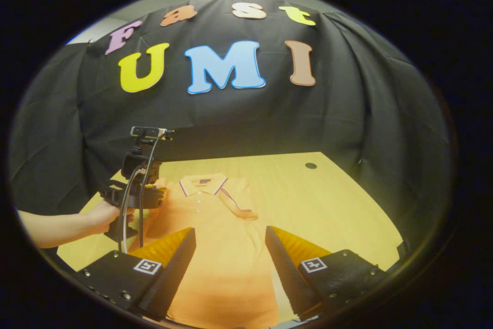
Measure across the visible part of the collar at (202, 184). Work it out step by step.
Actual size ≈ 15.6 cm
Endpoints: (180, 186), (224, 183)
Size in the image = sqrt((224 - 180)^2 + (186 - 183)^2) = 44 px
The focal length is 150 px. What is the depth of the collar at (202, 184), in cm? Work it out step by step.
Distance = focal length * actual size / size in the image = 150 * 15.6 / 44 = 53.2 cm
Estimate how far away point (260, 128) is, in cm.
66.1
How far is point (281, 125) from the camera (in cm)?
65.4
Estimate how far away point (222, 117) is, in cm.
63.4
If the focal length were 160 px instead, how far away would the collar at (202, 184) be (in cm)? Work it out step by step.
Distance = focal length * actual size / size in the image = 160 * 15.6 / 44 = 56.7 cm
